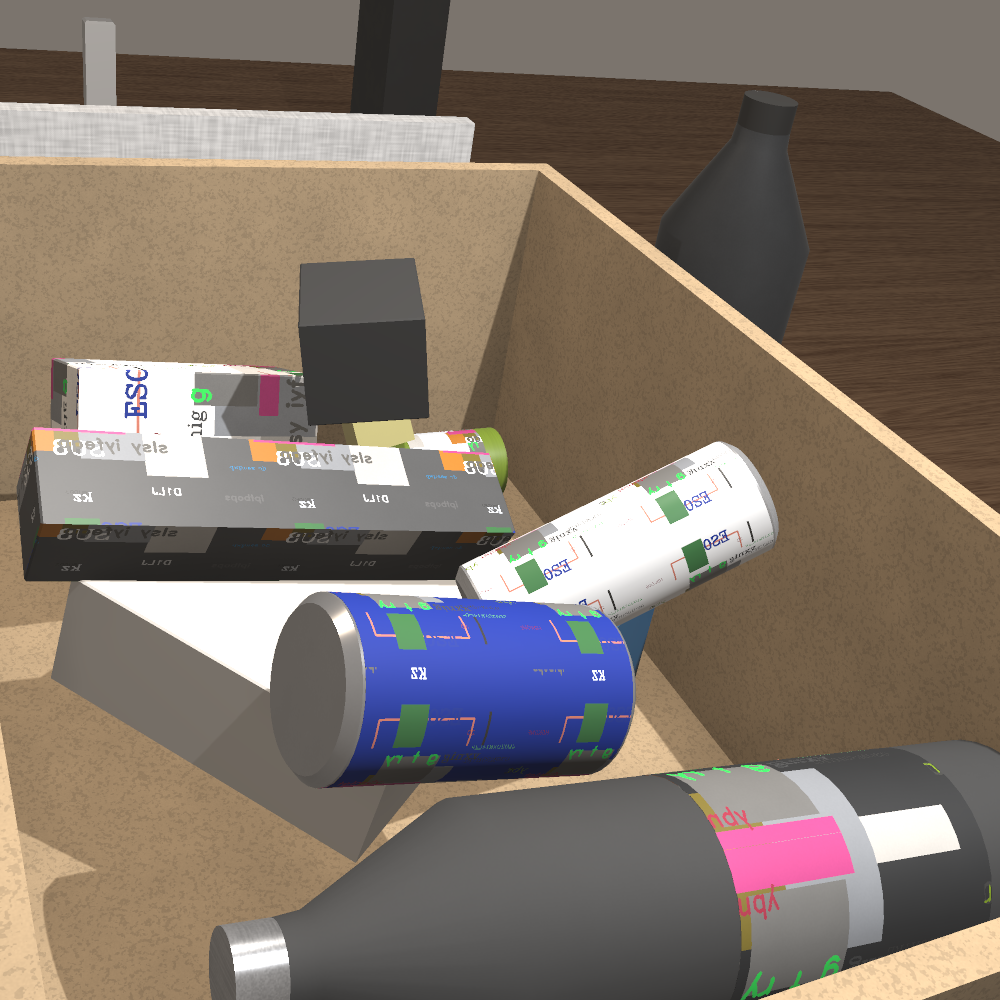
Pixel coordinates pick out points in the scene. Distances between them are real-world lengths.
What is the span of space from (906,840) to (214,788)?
0.331 metres

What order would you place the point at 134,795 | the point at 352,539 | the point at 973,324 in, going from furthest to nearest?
the point at 973,324 > the point at 134,795 > the point at 352,539

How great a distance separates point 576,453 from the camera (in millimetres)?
799

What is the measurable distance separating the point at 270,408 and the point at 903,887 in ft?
1.265

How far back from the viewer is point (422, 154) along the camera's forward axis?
45.15 inches

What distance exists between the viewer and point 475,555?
564 mm

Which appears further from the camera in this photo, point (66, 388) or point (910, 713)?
point (66, 388)

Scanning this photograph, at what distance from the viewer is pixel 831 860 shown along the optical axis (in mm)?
418

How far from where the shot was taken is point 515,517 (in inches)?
33.53

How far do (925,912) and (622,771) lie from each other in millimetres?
241

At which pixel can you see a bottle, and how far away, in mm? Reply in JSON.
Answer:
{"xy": [647, 886], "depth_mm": 383}

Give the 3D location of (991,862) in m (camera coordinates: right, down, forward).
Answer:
(0.179, 0.132, 0.449)

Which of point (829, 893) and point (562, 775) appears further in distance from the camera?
point (562, 775)

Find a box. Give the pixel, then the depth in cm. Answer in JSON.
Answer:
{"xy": [250, 509], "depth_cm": 50.0}

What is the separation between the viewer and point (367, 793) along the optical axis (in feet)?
1.549

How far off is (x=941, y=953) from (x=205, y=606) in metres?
0.311

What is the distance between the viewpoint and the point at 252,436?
0.643m

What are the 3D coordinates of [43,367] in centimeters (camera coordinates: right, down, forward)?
(-27.4, -8.0, 73.9)

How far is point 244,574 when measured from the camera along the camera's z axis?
52.3 centimetres
